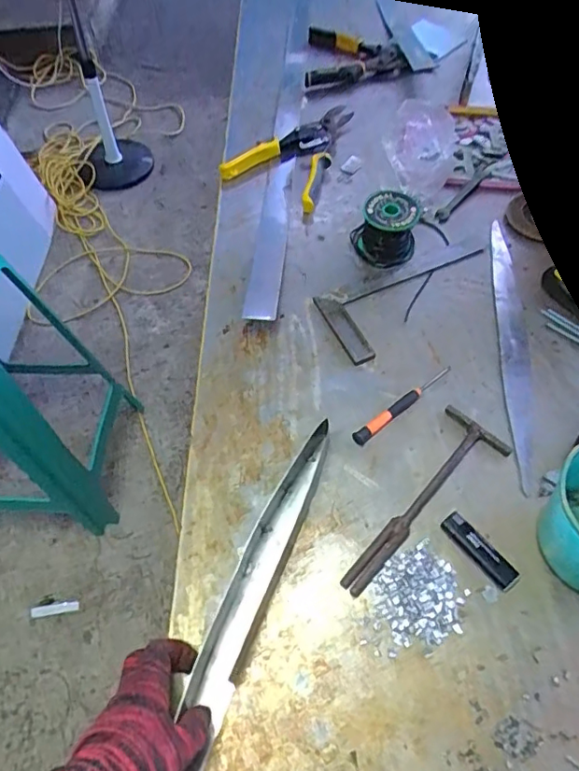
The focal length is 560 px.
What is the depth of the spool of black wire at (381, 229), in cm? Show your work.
Endpoints: (385, 189), (385, 268)
Actual size ≈ 10.2 cm
Apparent size = 268 - 189 = 79 px
Distance = focal length × actual size / apparent size = 560 × 10.2 / 79 = 72.3 cm
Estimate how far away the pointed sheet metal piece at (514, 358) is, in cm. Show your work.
Endpoints: (500, 226), (527, 496)
Actual size ≈ 32.7 cm
Apparent size = √((527 - 500)² + (496 - 226)²) = 271 px
Distance = focal length × actual size / apparent size = 560 × 32.7 / 271 = 67.6 cm
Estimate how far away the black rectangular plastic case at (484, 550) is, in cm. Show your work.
Endpoints: (446, 517), (513, 584)
Actual size ≈ 9.0 cm
Apparent size = √((513 - 446)² + (584 - 517)²) = 95 px
Distance = focal length × actual size / apparent size = 560 × 9.0 / 95 = 53.1 cm
